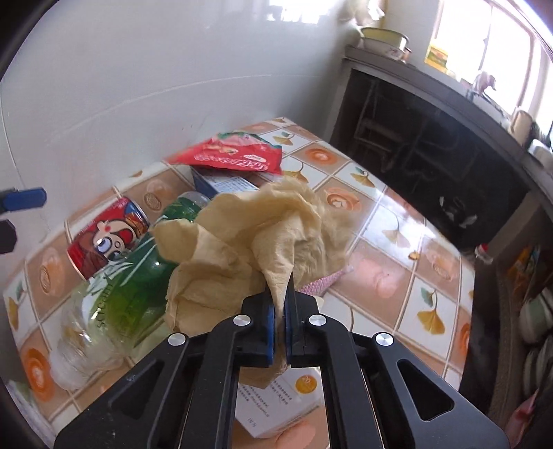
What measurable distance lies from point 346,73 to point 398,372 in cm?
105.3

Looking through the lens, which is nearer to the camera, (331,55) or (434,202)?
(331,55)

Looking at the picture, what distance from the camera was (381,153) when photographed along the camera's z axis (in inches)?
49.31

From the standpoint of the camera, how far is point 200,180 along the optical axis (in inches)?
9.31

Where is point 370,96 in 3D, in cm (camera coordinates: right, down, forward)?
(55.0, -82.6, 106.3)

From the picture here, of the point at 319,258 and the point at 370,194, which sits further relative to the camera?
the point at 370,194

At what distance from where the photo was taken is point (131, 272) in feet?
0.41

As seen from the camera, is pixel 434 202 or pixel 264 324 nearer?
pixel 264 324

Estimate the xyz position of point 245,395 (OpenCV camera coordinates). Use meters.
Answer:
(-0.025, 0.116, 0.112)

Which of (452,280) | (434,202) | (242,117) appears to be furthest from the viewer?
(434,202)

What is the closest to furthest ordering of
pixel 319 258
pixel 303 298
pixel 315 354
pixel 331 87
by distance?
pixel 315 354
pixel 303 298
pixel 319 258
pixel 331 87

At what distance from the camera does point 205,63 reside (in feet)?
0.95

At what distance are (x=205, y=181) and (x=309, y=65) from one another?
0.61 meters

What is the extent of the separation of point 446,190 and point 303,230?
1.29m

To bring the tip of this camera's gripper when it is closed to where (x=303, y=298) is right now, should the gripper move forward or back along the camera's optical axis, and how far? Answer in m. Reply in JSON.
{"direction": "back", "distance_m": 0.035}

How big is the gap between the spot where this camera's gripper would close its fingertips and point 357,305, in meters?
0.12

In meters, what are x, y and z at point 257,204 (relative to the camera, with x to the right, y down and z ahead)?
(-0.014, -0.013, 0.120)

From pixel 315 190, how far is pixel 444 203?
895 mm

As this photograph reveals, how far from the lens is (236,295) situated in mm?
111

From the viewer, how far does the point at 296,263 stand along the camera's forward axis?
11.8 cm

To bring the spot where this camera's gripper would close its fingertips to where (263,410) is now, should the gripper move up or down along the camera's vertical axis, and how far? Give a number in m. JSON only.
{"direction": "down", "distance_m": 0.088}

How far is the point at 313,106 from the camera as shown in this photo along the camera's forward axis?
75.2 cm

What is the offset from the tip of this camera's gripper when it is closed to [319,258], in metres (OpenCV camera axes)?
(0.021, -0.019, -0.005)

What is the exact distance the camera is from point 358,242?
0.897 ft

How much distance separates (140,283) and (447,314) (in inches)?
13.87

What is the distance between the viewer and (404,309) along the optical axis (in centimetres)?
21.2

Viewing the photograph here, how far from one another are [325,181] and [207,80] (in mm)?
305
